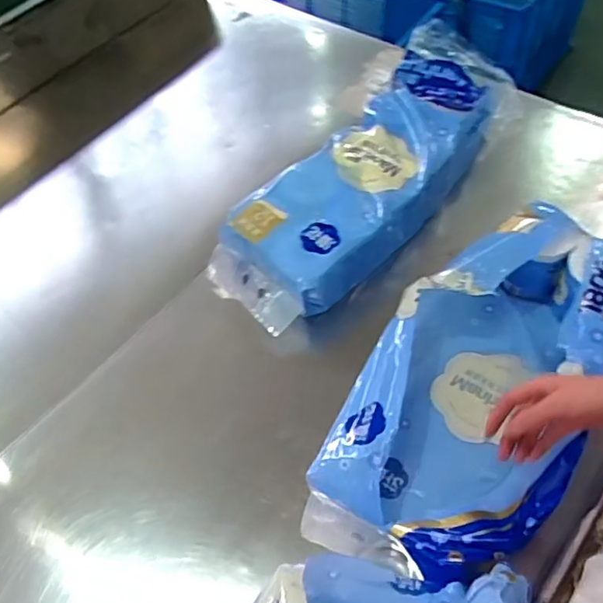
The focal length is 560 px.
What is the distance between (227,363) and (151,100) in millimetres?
648

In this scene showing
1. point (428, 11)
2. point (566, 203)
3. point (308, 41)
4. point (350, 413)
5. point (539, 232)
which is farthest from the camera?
point (428, 11)

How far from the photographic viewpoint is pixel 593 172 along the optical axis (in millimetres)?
1230

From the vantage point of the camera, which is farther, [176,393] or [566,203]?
[566,203]

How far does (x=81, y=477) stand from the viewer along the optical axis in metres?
0.786

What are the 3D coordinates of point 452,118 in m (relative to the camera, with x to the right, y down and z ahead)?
(0.270, -0.318, 1.043)

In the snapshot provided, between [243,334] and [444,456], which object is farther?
[243,334]

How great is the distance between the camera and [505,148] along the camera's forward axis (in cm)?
119.8

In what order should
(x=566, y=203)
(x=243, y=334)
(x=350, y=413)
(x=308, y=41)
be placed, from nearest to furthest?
(x=350, y=413), (x=243, y=334), (x=566, y=203), (x=308, y=41)

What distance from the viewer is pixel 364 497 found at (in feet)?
2.229

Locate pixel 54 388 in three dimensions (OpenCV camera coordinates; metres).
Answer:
(-0.460, 0.166, 1.044)

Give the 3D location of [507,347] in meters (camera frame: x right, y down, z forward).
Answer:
(0.320, 0.076, 0.869)

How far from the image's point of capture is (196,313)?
94.4 centimetres

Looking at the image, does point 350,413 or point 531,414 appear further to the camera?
point 350,413

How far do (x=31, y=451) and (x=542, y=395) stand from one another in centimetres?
69.8

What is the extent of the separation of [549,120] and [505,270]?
557 millimetres

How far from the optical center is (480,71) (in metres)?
1.151

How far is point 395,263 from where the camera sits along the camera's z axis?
1.052 meters

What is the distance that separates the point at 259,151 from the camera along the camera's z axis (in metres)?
1.273

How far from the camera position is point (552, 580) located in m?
0.588

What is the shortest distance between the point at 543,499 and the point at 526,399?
0.555ft

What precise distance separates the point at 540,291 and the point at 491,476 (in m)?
0.325

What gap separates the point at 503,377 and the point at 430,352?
0.117 m
